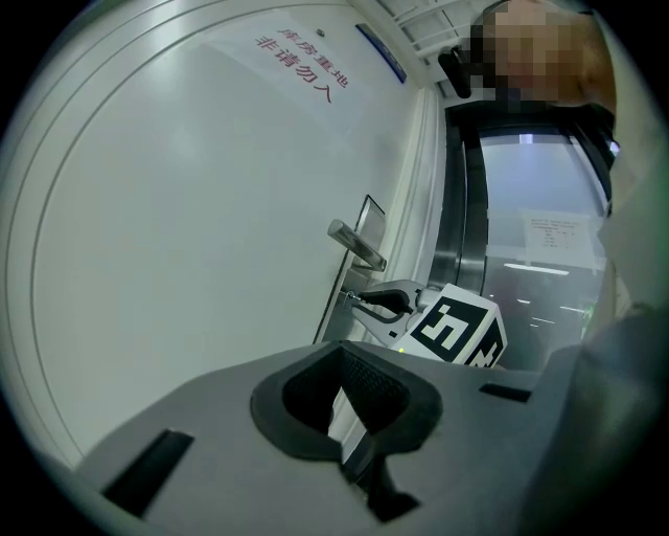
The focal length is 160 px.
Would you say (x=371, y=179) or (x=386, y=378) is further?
(x=371, y=179)

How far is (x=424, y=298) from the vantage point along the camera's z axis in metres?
0.171

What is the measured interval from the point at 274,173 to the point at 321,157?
0.086m

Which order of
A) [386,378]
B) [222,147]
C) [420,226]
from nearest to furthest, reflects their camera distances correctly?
1. [386,378]
2. [222,147]
3. [420,226]

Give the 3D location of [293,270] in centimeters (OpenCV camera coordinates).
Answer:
(-6.0, 0.6, 21.8)

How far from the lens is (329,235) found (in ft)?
0.598

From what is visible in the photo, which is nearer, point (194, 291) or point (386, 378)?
point (386, 378)

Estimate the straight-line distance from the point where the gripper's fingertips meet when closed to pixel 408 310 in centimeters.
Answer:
12.7

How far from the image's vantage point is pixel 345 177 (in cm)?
25.6

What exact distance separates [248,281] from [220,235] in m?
0.064

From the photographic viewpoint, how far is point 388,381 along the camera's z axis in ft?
0.212

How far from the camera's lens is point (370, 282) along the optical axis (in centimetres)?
31.1

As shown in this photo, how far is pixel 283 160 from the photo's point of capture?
185 millimetres

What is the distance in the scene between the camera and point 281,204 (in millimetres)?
194

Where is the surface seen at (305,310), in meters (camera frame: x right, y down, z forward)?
(-0.047, 0.069, 0.239)

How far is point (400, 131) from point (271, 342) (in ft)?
1.977

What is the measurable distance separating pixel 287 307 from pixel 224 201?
160 millimetres

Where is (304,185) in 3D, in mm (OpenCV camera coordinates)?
(-45, -116, 211)

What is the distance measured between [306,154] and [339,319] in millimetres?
277

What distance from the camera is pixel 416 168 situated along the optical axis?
0.367 metres

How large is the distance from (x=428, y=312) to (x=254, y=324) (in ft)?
0.679

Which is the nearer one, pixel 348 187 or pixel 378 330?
pixel 378 330

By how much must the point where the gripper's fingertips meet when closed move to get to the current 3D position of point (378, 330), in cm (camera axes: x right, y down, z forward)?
(4.8, 3.0, 8.4)

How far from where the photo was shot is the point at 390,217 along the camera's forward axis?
0.346 m

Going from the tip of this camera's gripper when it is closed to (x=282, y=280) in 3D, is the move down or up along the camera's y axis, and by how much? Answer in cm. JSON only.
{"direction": "up", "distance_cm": 3.5}

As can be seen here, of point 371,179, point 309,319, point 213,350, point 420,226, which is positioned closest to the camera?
point 213,350

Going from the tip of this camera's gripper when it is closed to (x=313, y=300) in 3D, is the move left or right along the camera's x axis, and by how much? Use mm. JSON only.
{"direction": "left", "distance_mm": 44}
